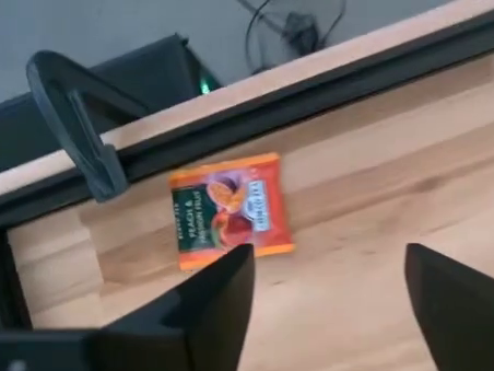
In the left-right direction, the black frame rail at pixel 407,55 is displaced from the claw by 5.4cm to the right.
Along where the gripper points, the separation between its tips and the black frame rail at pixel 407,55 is 13.4cm.
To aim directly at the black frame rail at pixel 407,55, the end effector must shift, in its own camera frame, up.
